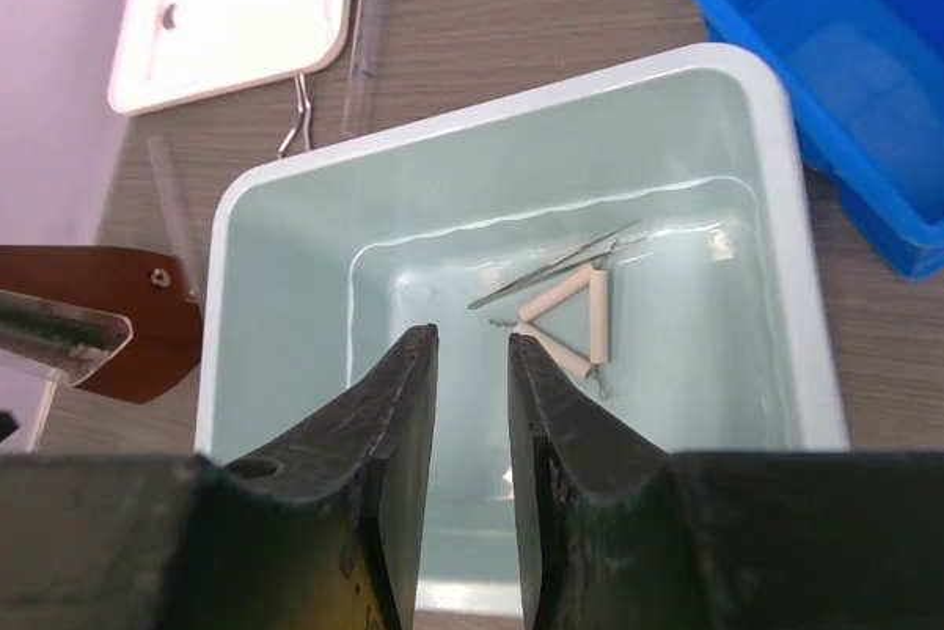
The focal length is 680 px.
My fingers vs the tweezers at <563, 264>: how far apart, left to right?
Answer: Right by 5.4 centimetres
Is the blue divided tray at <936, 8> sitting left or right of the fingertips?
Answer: Right
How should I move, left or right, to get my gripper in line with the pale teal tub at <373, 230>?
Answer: Left
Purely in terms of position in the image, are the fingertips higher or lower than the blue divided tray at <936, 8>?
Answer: Lower
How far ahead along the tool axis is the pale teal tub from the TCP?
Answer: 20.9 centimetres
